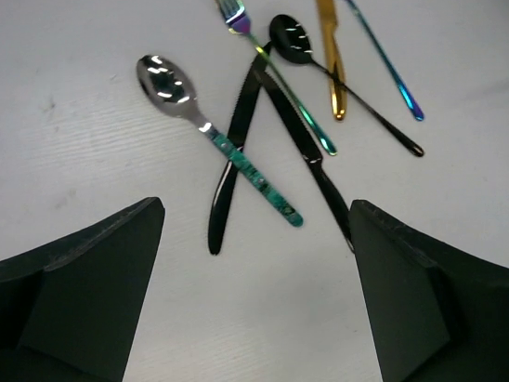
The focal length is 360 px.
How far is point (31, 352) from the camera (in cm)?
7.0
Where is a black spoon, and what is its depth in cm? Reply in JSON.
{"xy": [288, 35], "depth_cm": 35.1}
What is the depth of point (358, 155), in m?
0.373
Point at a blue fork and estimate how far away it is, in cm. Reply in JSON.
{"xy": [232, 9], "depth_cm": 36.0}
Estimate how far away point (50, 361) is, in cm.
7.6
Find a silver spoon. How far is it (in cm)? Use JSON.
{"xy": [168, 88], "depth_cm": 32.4}
